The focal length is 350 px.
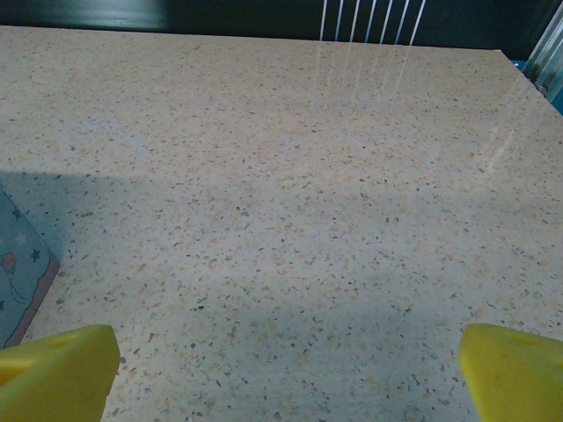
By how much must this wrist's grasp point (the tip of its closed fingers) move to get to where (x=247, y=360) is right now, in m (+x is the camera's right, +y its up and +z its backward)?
(-0.018, -0.036, -0.072)

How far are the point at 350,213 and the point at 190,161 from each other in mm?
124

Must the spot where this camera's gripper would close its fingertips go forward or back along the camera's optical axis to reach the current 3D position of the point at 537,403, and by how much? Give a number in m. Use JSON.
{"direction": "back", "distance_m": 0.026}

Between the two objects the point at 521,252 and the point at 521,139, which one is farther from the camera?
the point at 521,139

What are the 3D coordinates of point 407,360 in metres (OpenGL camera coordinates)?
(0.061, -0.072, -0.168)

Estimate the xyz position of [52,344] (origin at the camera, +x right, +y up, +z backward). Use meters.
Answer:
(-0.053, -0.030, -0.079)

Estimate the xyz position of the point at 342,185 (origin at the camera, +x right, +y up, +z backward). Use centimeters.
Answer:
(4.3, 2.1, -24.8)

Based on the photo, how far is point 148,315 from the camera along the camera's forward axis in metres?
0.177

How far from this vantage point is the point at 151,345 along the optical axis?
0.167 metres

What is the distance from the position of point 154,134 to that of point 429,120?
23.9 centimetres

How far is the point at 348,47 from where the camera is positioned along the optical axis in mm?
402

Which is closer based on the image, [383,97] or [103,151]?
[103,151]

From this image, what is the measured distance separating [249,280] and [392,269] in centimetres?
8.4

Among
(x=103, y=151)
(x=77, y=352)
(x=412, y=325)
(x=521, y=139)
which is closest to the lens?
(x=77, y=352)

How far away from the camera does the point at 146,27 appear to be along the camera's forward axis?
40.8 cm

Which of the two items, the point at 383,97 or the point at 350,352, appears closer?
the point at 350,352

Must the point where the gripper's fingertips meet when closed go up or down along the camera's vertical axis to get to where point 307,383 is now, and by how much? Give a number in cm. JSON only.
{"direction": "down", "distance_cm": 4.4}

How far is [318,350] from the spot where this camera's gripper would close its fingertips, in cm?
8.5

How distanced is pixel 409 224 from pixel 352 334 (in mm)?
89

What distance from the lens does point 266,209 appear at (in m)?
0.229

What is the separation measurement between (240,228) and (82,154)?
0.463ft

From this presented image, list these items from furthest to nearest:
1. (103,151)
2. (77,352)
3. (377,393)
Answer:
1. (103,151)
2. (377,393)
3. (77,352)

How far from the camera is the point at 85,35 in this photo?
39.1cm

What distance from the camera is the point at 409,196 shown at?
0.799 ft

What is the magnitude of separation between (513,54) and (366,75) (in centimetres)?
21.6

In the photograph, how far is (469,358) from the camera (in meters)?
0.090

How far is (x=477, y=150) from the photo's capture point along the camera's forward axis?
0.929ft
